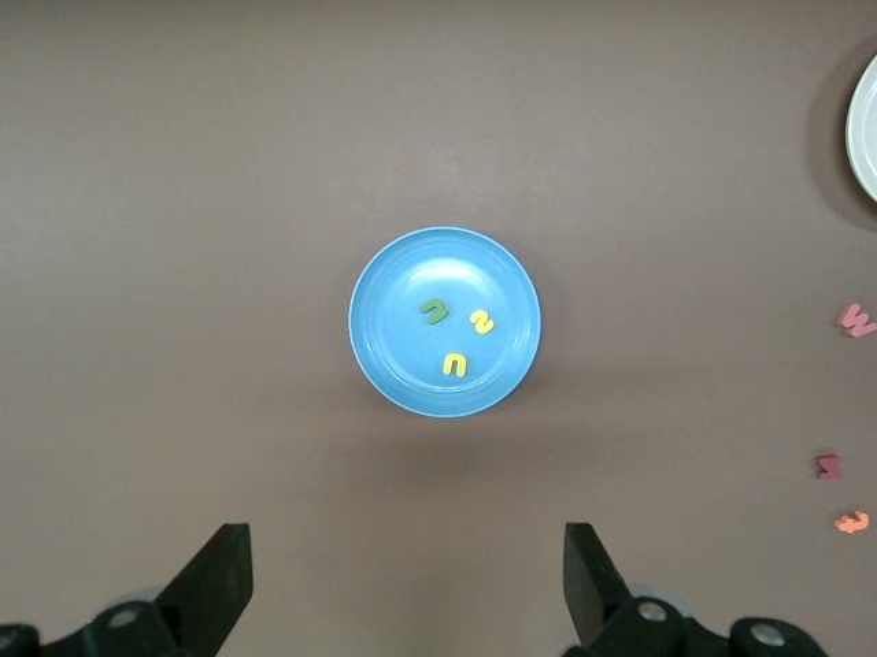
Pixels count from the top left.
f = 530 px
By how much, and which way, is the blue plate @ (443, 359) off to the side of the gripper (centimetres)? 1.0 centimetres right
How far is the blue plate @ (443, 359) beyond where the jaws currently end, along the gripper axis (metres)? 0.404 metres
